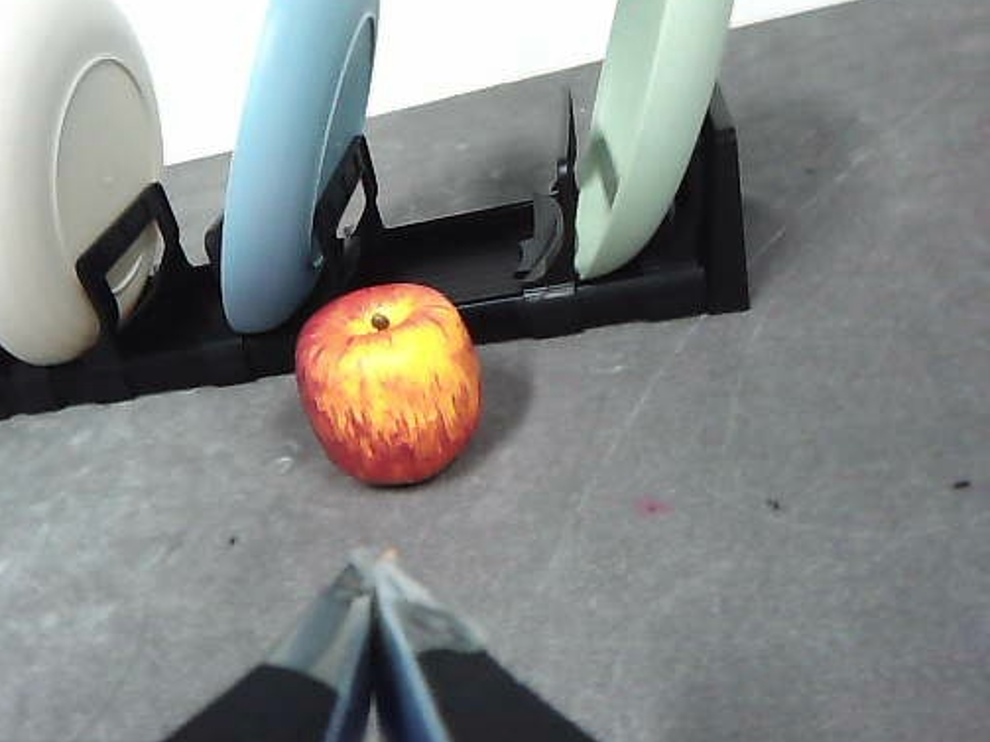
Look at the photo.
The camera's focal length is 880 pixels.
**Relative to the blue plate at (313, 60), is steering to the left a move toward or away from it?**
toward

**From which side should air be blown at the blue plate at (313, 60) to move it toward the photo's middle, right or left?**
left

